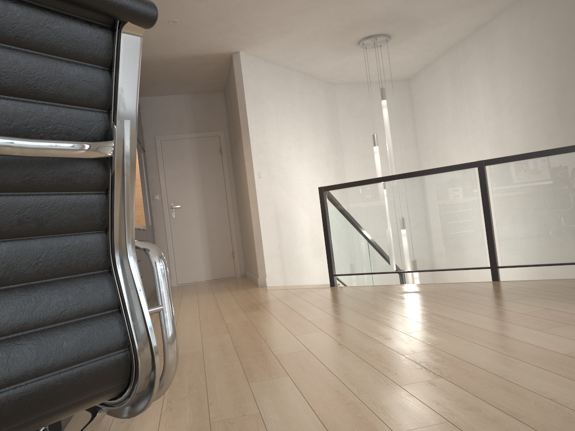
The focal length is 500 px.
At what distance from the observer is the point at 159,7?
4.38 m

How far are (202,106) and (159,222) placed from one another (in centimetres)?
177

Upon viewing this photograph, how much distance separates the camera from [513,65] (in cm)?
537

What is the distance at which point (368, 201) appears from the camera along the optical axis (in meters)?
4.71

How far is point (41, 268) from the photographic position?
651 millimetres

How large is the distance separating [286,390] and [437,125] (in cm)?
586

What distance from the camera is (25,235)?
24.9 inches

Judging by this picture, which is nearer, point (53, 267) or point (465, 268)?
point (53, 267)

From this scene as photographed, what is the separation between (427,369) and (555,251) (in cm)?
237

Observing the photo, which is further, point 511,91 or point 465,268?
point 511,91

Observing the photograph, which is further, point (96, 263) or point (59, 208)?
point (96, 263)

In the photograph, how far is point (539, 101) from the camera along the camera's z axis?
199 inches

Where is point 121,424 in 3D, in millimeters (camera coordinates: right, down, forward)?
(-617, 776, 1847)

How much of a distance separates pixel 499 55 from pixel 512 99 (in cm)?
55

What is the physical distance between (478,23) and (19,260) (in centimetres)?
612

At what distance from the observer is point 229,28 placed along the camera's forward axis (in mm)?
5012

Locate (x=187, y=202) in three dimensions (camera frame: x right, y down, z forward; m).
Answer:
(-1.42, -0.18, 7.07)

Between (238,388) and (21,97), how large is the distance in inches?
68.6

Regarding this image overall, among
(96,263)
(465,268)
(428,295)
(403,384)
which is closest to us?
(96,263)

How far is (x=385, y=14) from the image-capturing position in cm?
514

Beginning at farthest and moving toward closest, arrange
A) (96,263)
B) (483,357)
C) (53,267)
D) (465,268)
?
(465,268) → (483,357) → (96,263) → (53,267)

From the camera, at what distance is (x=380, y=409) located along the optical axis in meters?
1.69

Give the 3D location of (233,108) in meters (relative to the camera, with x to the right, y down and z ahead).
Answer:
(-0.67, -1.34, 6.22)
